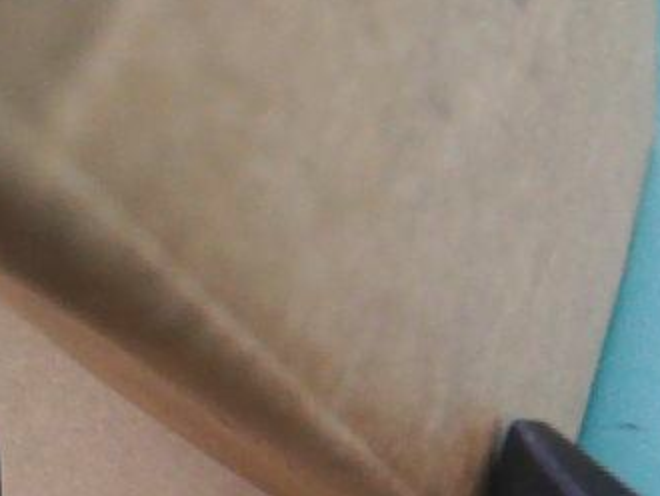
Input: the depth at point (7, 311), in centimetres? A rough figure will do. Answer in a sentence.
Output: In this image, the depth of point (7, 311) is roughly 25 centimetres.
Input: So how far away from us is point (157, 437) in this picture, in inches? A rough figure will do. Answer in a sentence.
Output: The distance from the camera to point (157, 437) is 9 inches.
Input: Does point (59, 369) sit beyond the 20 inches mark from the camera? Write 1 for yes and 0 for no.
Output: 0
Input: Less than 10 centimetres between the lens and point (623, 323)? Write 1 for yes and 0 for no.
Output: 0
